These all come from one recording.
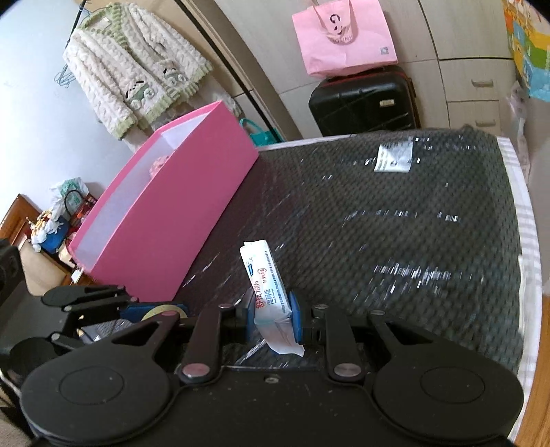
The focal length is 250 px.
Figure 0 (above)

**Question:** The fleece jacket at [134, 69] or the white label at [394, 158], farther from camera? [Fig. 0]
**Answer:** fleece jacket

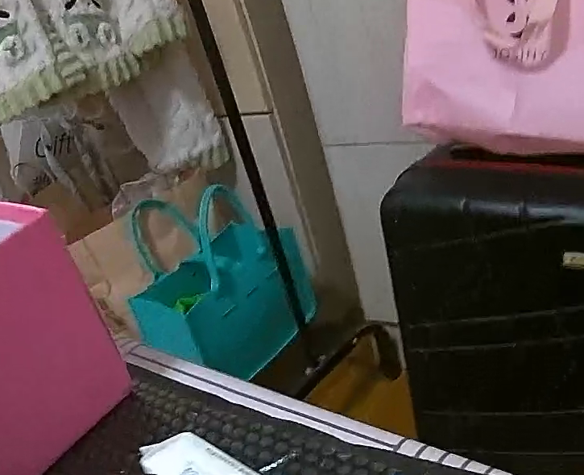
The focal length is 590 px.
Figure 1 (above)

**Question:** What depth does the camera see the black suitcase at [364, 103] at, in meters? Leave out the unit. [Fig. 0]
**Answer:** 0.696

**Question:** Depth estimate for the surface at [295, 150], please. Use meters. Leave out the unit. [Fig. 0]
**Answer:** 0.354

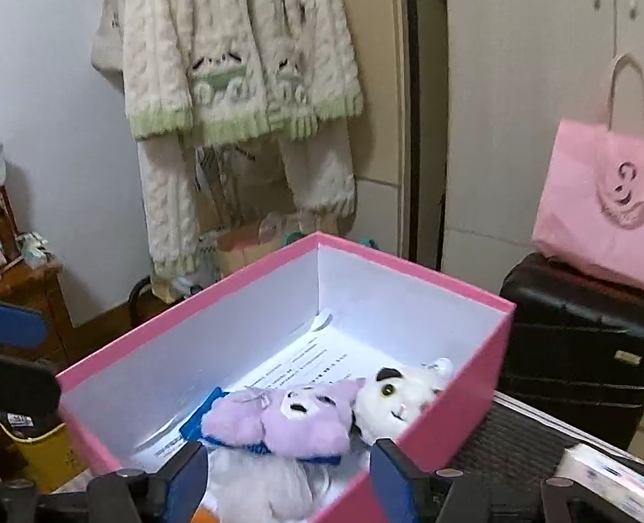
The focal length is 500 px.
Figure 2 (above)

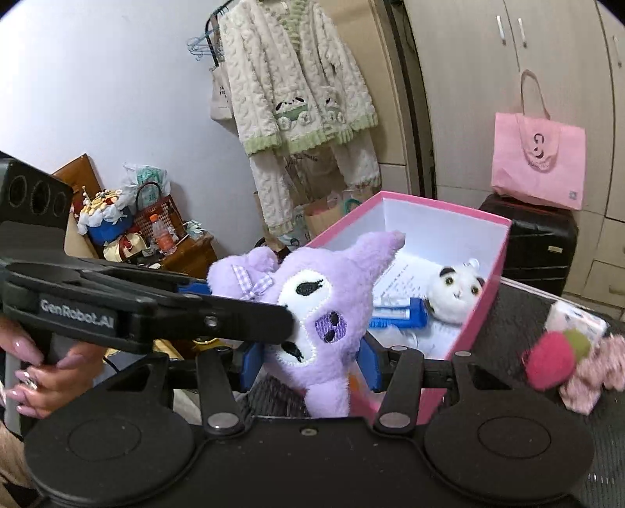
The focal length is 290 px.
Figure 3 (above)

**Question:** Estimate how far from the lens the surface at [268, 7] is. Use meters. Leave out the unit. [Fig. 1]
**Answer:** 1.163

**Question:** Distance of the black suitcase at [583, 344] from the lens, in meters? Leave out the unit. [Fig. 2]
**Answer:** 0.826

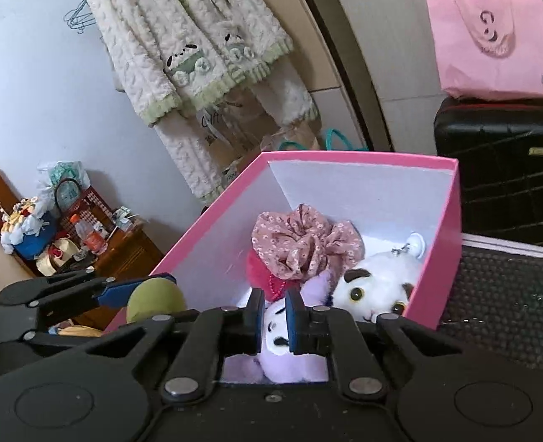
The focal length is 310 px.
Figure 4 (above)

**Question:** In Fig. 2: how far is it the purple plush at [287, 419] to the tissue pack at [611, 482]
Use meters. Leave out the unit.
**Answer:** 0.242

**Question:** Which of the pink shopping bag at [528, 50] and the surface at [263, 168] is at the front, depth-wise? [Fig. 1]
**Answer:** pink shopping bag at [528, 50]

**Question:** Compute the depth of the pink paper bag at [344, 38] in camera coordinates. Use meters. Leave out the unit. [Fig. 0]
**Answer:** 0.605

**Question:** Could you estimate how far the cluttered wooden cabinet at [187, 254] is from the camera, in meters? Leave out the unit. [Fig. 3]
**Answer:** 1.091

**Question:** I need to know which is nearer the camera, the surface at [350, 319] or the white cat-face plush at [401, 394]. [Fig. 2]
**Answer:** white cat-face plush at [401, 394]

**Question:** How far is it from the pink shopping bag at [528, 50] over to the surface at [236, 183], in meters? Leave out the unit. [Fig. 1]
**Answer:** 0.843

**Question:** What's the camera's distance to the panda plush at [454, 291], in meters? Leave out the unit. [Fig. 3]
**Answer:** 0.290

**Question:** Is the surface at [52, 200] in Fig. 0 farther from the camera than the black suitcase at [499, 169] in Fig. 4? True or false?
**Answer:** true

